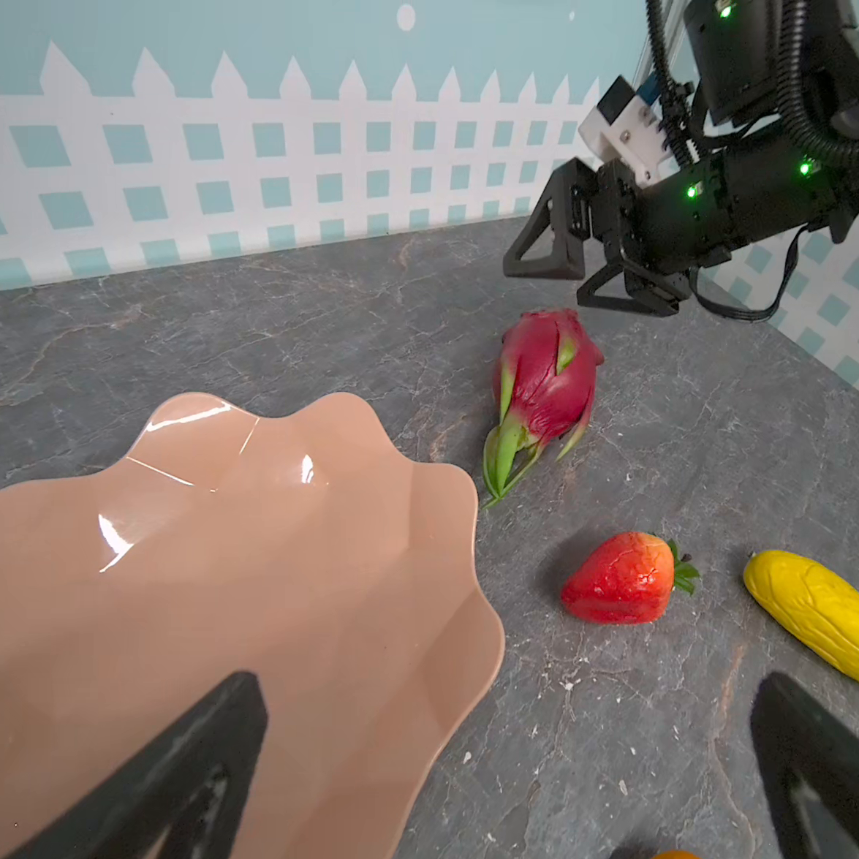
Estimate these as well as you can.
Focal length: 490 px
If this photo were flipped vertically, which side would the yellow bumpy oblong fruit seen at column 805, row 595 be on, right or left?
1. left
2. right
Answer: 2.
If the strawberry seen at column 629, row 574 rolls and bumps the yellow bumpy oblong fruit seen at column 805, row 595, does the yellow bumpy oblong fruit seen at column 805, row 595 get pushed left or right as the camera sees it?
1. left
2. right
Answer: 2.
